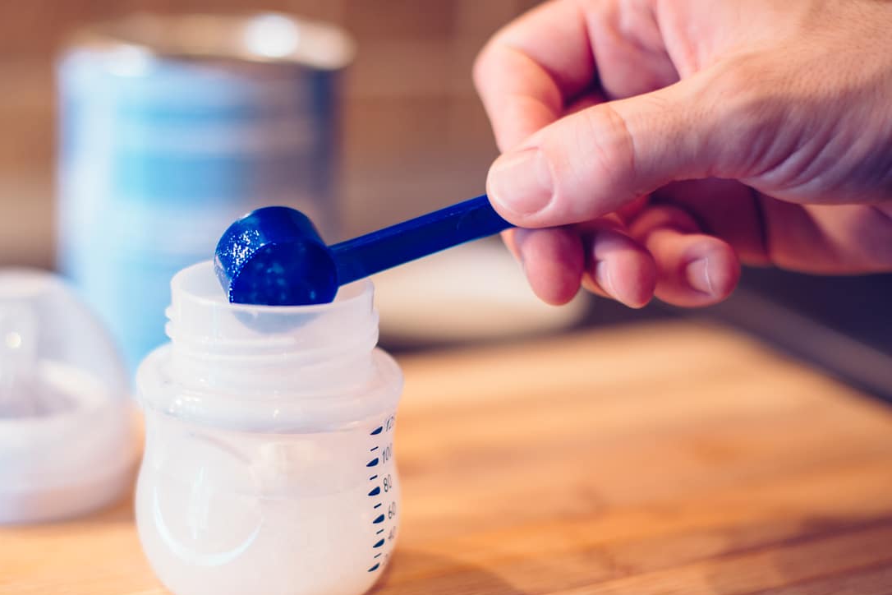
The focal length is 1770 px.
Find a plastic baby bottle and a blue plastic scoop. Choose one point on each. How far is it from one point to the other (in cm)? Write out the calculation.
Plastic baby bottle: at (268, 451), depth ≈ 48.5 cm
Blue plastic scoop: at (322, 269), depth ≈ 48.3 cm
Offset in the image plane ≈ 5.2 cm
Depth offset = 48.5 − 48.3 = 0.2 cm
Total distance = √(offset in the image plane² + depth offset²) = √(5.2² + 0.2²) = 5.2 cm
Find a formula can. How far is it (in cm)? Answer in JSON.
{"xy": [186, 149], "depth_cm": 63.4}
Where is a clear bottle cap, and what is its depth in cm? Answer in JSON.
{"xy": [8, 403], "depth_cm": 55.8}
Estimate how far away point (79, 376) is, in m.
0.57
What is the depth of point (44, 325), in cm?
57.2
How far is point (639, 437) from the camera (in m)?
0.64
